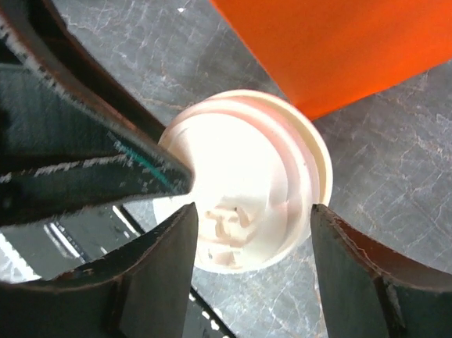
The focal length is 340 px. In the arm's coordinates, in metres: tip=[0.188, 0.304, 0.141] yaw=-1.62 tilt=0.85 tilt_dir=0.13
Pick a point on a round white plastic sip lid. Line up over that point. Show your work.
Round white plastic sip lid: at (248, 144)
Spot straight below the gripper: (256, 208)
Offset right in the image ~ -0.003 m
Offset up in the image ~ 0.029 m
Image right, in the arm's axes = (cos(yaw), sin(yaw)) = (cos(-1.62), sin(-1.62)) = (-0.049, -0.999)
Image up, in the arm's axes = (-sin(yaw), cos(yaw)) = (0.999, -0.049)
Move = offset right * image right + offset up * image up = -0.003 * (-0.049, -0.999) + 0.029 * (0.999, -0.049) = (0.029, 0.002) m
New position = tip + move = (0.188, 0.304) + (0.029, 0.002) = (0.217, 0.306) m
Distance to move = sqrt(0.029**2 + 0.002**2) = 0.029 m
Lined up before moving (within 0.02 m)? 0.029 >= 0.02, so no
